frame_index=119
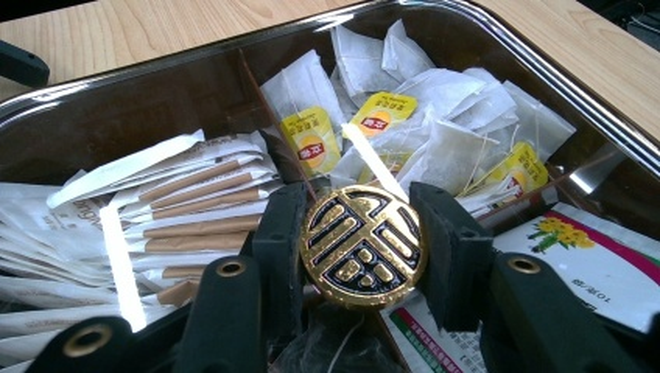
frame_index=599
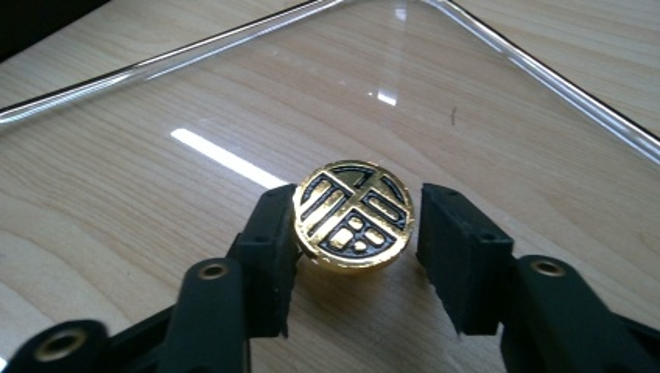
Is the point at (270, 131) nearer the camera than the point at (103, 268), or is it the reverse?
point at (103, 268)
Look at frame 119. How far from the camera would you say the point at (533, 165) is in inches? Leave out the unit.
6.3
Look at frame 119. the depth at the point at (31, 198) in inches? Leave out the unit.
5.6
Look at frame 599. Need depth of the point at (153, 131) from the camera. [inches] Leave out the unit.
5.7
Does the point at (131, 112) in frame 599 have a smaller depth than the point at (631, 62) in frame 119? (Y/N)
Y.
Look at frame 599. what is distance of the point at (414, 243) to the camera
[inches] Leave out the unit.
4.0
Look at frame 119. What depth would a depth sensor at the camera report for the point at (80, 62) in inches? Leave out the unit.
9.7
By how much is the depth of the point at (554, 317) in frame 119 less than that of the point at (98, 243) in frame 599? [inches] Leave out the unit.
2.4
